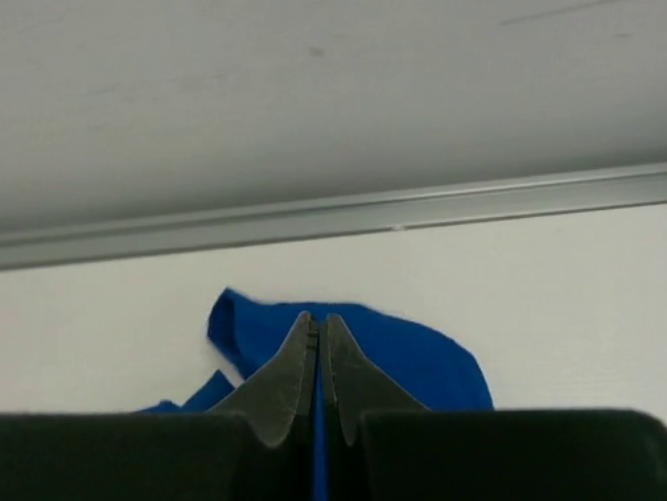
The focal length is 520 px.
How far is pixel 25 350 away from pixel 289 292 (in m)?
0.24

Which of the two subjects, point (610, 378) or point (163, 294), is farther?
point (163, 294)

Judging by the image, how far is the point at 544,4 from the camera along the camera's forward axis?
36.8cm

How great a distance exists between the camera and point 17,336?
459 mm

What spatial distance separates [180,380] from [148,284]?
10.0 cm

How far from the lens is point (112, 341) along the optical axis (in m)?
0.44

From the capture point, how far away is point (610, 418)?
0.04m

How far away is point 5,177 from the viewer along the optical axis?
503mm

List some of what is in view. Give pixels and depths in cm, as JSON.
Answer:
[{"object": "blue jacket", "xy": [411, 354], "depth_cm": 37.8}, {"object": "metal rail", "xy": [318, 216], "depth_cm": 49.8}]

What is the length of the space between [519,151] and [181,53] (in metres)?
0.31

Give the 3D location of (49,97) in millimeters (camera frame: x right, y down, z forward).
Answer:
(-239, -129, 427)

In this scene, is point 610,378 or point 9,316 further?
point 9,316

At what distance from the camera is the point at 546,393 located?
14.68 inches

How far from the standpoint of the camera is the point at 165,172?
502mm

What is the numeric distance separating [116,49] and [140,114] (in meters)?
0.07

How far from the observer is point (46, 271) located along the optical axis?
19.49 inches

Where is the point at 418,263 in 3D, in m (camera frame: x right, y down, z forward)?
(0.072, 0.011, 0.444)
